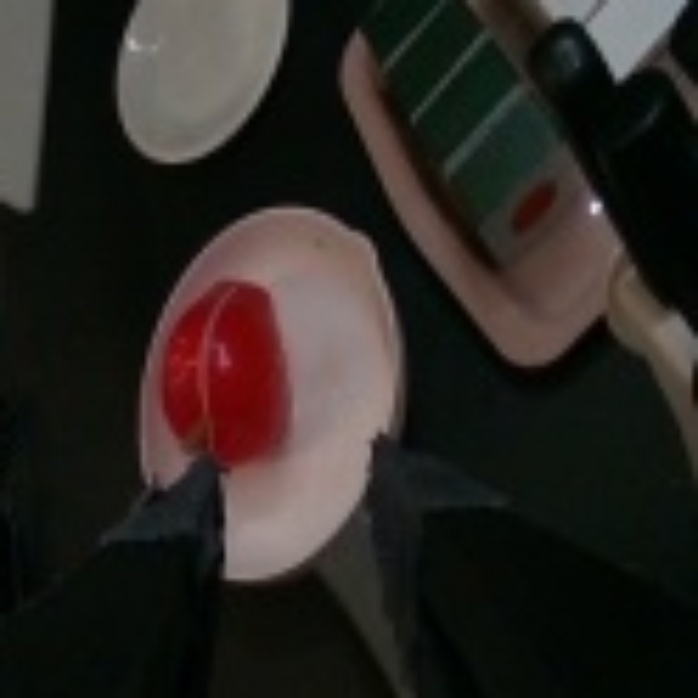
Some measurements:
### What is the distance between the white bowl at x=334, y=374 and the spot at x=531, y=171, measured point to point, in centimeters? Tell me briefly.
About 10.1 cm.

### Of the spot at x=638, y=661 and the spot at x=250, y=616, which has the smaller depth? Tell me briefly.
The spot at x=638, y=661 is nearer the lens.

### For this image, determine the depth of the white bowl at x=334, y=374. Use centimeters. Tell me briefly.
It's about 37.0 cm away.

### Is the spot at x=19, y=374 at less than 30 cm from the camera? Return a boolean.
False

